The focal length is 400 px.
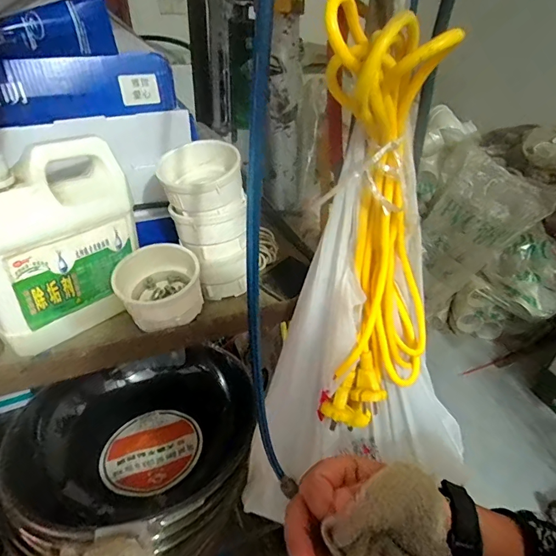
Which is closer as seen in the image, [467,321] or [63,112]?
[63,112]

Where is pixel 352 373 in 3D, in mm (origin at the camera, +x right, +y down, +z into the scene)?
(75, 96, 405)

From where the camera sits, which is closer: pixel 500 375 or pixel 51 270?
pixel 51 270

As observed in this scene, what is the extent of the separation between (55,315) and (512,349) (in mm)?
2043

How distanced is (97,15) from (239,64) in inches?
9.96

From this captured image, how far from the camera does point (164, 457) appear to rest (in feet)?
2.164

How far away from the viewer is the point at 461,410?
173.3cm

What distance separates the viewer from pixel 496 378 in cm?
178.8

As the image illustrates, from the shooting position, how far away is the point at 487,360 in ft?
6.449

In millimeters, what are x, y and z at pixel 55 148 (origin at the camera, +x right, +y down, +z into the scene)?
(-192, -112, 358)

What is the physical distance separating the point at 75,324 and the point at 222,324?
13.7 cm

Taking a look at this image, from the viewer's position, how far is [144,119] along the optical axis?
18.54 inches

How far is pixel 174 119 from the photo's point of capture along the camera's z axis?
48.1 cm

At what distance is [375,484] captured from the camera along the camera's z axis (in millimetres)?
240

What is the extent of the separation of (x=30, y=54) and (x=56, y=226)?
184mm

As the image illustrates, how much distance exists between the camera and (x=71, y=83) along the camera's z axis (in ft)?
1.401

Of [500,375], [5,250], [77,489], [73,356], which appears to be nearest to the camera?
[5,250]

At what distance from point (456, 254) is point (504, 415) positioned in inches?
28.21

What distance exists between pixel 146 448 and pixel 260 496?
0.258 m

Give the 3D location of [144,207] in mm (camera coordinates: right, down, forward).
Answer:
(-165, -87, 508)

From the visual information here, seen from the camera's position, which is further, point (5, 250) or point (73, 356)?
point (73, 356)

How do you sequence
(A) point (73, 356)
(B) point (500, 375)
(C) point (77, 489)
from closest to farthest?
(A) point (73, 356)
(C) point (77, 489)
(B) point (500, 375)

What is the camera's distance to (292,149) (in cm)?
59.1
